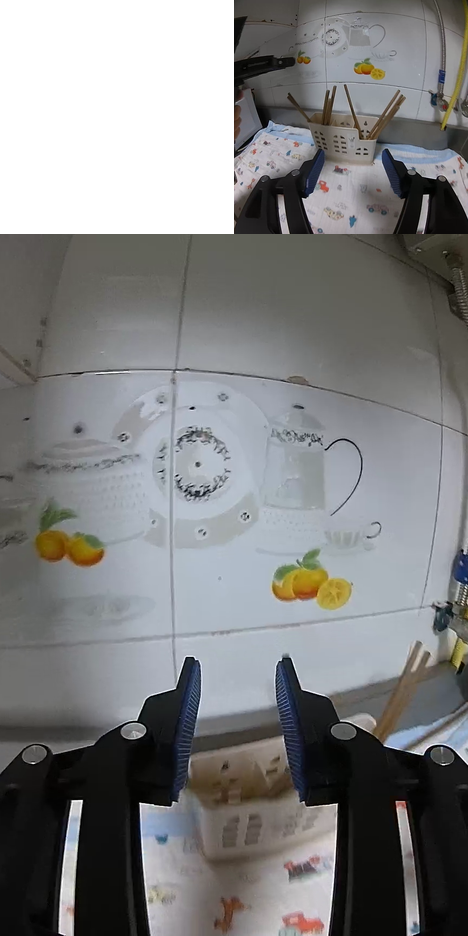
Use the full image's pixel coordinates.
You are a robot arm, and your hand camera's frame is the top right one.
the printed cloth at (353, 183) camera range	27.4 centimetres
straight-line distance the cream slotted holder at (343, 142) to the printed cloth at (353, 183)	11.8 centimetres
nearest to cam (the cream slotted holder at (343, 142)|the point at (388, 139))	the cream slotted holder at (343, 142)
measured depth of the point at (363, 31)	27.3 centimetres
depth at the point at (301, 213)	4.0 centimetres
